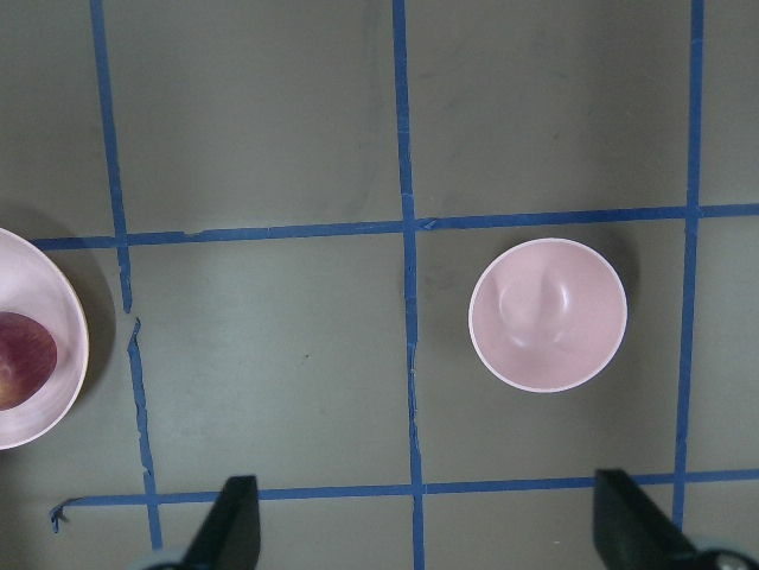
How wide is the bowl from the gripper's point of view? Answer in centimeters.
12.1 cm
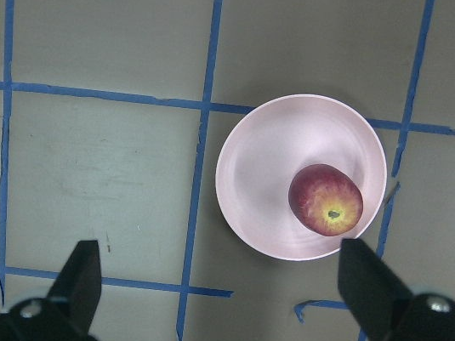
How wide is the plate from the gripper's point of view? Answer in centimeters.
19.7 cm
